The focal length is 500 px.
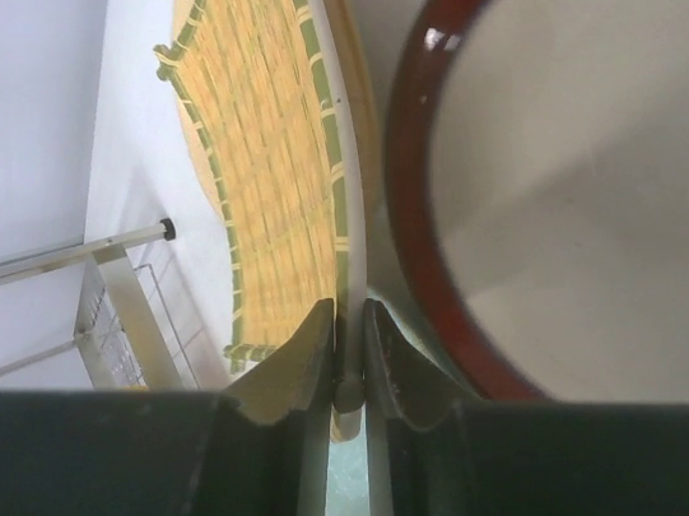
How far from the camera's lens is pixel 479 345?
214mm

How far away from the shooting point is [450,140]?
0.671 ft

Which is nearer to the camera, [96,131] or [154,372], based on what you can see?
[154,372]

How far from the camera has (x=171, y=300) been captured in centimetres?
59.1

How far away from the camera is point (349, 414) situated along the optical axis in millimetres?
124

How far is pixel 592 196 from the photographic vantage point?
0.542ft

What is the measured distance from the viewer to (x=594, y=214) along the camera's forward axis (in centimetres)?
16.6

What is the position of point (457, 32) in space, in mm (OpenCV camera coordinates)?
(43, -85, 185)

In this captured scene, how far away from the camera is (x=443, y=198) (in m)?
0.21

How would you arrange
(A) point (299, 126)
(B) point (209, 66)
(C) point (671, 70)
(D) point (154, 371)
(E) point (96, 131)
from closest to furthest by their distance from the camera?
1. (C) point (671, 70)
2. (A) point (299, 126)
3. (B) point (209, 66)
4. (D) point (154, 371)
5. (E) point (96, 131)

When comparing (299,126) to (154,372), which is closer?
(299,126)

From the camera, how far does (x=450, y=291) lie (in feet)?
0.73

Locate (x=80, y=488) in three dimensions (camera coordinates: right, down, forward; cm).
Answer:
(-1.6, 1.4, 3.1)

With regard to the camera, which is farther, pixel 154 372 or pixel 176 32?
pixel 154 372

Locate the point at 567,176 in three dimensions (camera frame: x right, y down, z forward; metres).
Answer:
(0.077, -0.028, 0.170)

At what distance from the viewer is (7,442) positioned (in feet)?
0.11

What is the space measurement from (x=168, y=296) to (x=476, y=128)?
0.49 metres

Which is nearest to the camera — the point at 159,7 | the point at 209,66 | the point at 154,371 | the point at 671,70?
the point at 671,70

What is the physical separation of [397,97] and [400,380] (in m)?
0.15

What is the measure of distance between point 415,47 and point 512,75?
40 mm

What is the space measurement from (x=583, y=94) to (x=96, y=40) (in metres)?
0.55

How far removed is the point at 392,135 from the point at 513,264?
0.07m

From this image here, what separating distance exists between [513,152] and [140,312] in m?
0.41
